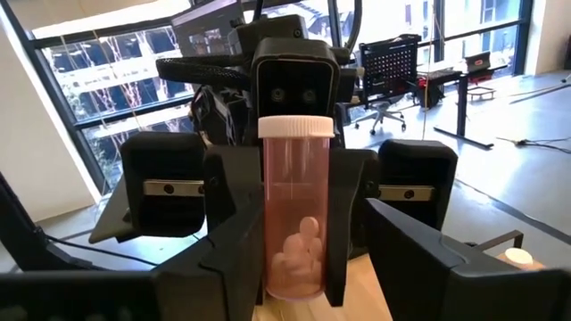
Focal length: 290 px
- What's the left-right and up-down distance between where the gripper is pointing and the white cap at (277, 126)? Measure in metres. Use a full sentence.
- To point right at the white cap at (277, 126), I need to shift 0.015 m to the left and 0.033 m up.
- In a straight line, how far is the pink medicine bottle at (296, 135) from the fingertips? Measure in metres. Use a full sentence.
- The distance separating the pink medicine bottle from the fingertips is 0.032 m.
